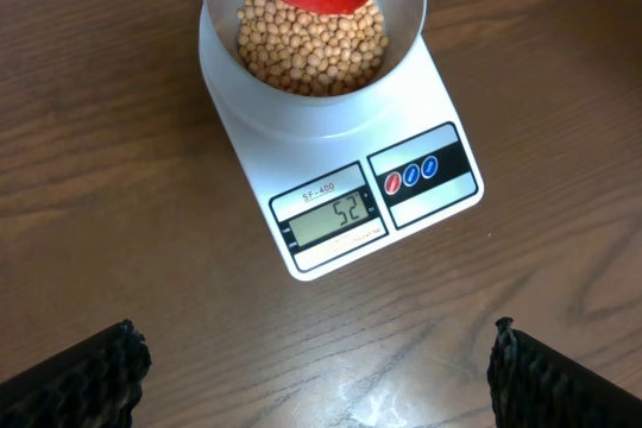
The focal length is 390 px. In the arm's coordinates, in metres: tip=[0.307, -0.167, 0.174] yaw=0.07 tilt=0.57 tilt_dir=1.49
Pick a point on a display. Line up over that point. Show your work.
Display: pixel (340, 213)
Going straight down, the gripper lands at: (296, 288)
Offset right in the image: about 0.029 m
Offset up in the image: about 0.052 m
Image right, in the arm's axes = (cos(yaw), sin(yaw)) = (cos(0.07), sin(0.07)) = (0.998, 0.070)
Image up, in the arm's axes = (-sin(yaw), cos(yaw)) = (-0.070, 0.998)
Move = offset right * image right + offset up * image up = 0.029 * (0.998, 0.070) + 0.052 * (-0.070, 0.998) = (0.025, 0.054) m
Target = tip + move = (0.307, -0.167) + (0.025, 0.054) = (0.332, -0.113) m
Distance to move = sqrt(0.025^2 + 0.054^2) = 0.060 m
Lined up already (within 0.02 m)? 0.060 >= 0.02, so no
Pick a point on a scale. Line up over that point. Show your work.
Scale: pixel (359, 164)
Going straight down, the gripper lands at: (296, 288)
Offset right in the image: about 0.041 m
Offset up in the image: about 0.085 m
Image right, in the arm's axes = (cos(yaw), sin(yaw)) = (cos(0.07), sin(0.07)) = (0.998, 0.070)
Image up, in the arm's axes = (-sin(yaw), cos(yaw)) = (-0.070, 0.998)
Move = offset right * image right + offset up * image up = 0.041 * (0.998, 0.070) + 0.085 * (-0.070, 0.998) = (0.035, 0.088) m
Target = tip + move = (0.307, -0.167) + (0.035, 0.088) = (0.342, -0.079) m
Distance to move = sqrt(0.035^2 + 0.088^2) = 0.095 m
Lined up already (within 0.02 m)? 0.095 >= 0.02, so no
